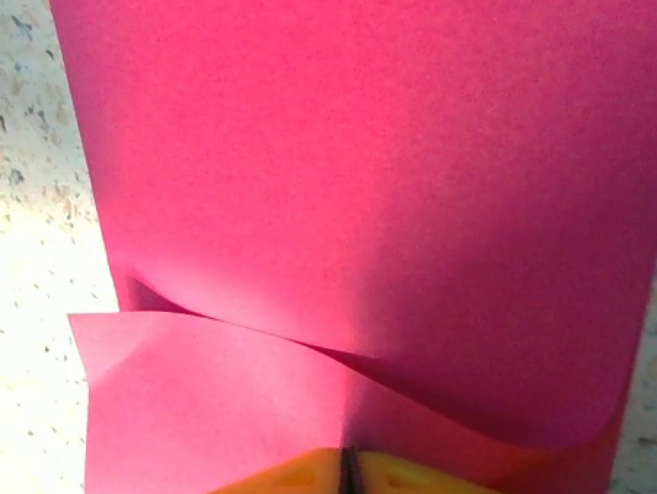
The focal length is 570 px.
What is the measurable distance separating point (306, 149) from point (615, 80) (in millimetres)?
38

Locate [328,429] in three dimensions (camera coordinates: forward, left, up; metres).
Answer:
(0.091, 0.000, -0.029)

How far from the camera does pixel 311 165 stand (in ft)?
0.252

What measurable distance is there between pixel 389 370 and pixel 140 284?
56mm

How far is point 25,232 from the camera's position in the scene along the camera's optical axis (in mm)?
138

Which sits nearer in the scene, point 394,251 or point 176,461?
point 394,251

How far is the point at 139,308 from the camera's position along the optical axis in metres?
0.115

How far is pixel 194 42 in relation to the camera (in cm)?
8.3

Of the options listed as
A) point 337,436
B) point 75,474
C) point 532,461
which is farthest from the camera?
point 75,474

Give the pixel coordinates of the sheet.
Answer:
(372, 128)

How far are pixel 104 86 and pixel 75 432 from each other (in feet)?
0.344

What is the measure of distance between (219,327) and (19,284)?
0.259ft

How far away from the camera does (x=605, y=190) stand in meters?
0.056

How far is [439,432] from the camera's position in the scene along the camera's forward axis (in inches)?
3.04

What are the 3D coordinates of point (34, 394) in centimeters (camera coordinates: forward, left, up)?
(16.9, 8.7, -4.4)

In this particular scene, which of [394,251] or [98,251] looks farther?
[98,251]

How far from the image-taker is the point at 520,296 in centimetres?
6.4

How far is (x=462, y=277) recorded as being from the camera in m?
0.068
